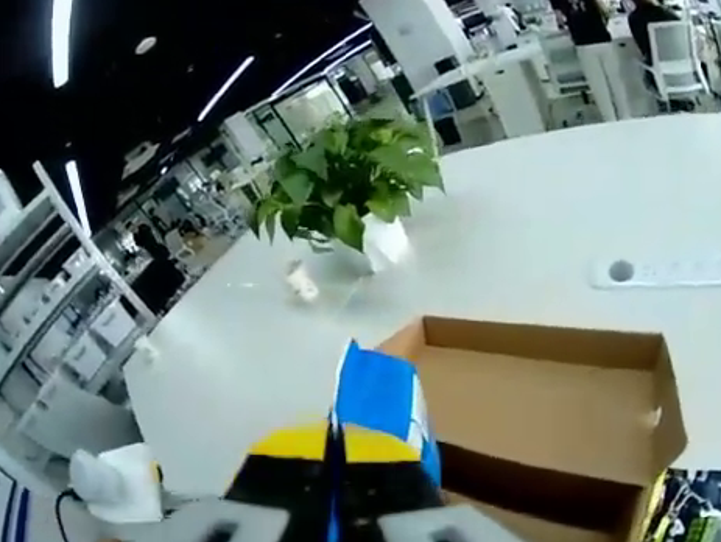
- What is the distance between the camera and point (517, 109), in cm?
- about 249.4 centimetres
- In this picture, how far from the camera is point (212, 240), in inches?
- about 197.8 inches
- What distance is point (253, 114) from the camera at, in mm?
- about 5604 millimetres
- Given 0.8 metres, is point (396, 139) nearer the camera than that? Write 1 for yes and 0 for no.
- 1
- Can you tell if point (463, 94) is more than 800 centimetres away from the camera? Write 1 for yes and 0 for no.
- 0
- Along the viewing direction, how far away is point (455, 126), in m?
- about 3.513 metres
